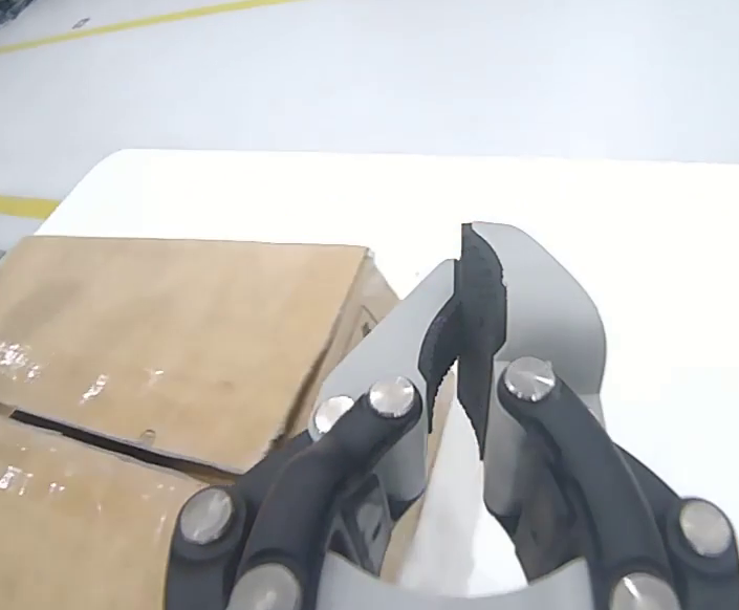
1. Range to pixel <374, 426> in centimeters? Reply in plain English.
It's roughly 8.5 centimeters from the lens.
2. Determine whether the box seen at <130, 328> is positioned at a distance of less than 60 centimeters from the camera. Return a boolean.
True
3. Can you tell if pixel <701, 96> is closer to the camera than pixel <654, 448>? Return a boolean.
False
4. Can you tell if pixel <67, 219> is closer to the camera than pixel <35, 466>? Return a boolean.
False
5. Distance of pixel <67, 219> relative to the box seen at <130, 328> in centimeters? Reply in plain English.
Estimated: 56.1 centimeters.
